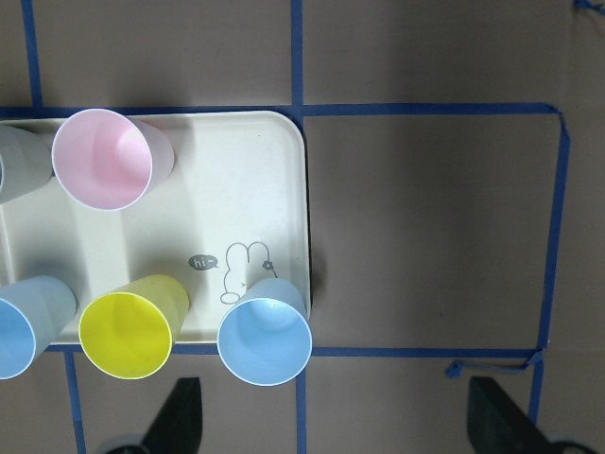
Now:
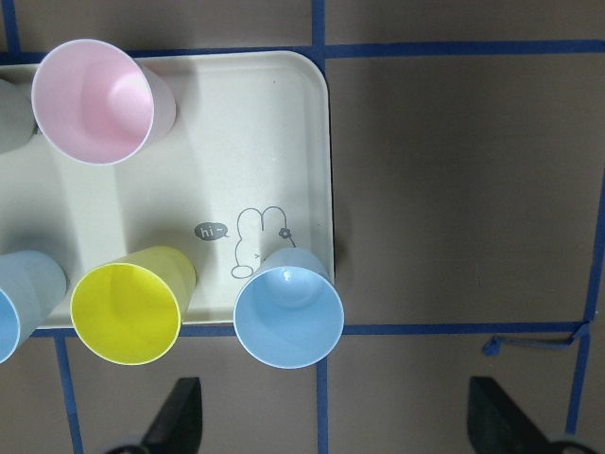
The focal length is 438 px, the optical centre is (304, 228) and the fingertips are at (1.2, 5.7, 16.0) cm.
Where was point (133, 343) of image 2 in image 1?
[132, 360]
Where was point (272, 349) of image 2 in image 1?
[251, 368]
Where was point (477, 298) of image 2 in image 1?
[440, 325]
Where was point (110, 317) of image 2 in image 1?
[112, 337]
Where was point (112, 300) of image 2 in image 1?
[115, 322]
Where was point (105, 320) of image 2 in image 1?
[108, 339]
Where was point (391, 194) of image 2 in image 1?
[362, 233]
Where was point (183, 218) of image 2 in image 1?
[179, 251]
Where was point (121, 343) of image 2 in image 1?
[121, 360]
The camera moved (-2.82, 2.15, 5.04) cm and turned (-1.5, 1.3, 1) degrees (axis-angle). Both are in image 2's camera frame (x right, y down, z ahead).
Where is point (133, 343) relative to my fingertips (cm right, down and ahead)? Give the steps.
In image 1: (132, 360)
Lens distortion: small
Without the rotation = (132, 360) rotated by (1.5, -1.3, -1) degrees = (124, 352)
Disparity in x = 124 - 133 = -9 px, too small to triangulate
Depth by eye ≈ 32.9 cm
Right of the camera = (x - centre x) * depth / focal length = (133 - 304) * 32.9 / 438 = -12.8 cm
Down from the camera = (y - centre y) * depth / focal length = (343 - 228) * 32.9 / 438 = 8.6 cm
From the fingertips = (right, down, depth) - fingertips = (-12.8, 8.6, 32.9) - (1.2, 5.7, 16.0) = (-14.0, 2.9, 16.9) cm
If I closed now, would that point be between the fingertips? no
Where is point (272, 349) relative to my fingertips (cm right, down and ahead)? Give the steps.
In image 1: (251, 368)
Lens distortion: small
Without the rotation = (251, 368) rotated by (1.5, -1.3, -1) degrees = (244, 357)
Disparity in x = 244 - 272 = -28 px
Pixels from centre = 244 - 304 = -60 px
Depth = (focal length * move right - pixels from centre * move ahead) / disparity = (438 * (-2.82) - (-60) * 5.04) / (-28) = (-1235.16 - (-302.4)) / (-28) = -932.76 / (-28) = 33.3 cm
Right of the camera = (x - centre x) * depth / focal length = (272 - 304) * 33.3 / 438 = -2.4 cm
Down from the camera = (y - centre y) * depth / focal length = (349 - 228) * 33.3 / 438 = 9.2 cm
From the fingertips = (right, down, depth) - fingertips = (-2.4, 9.2, 33.3) - (1.2, 5.7, 16.0) = (-3.6, 3.5, 17.3) cm
If I closed now, would that point be between the fingertips? no
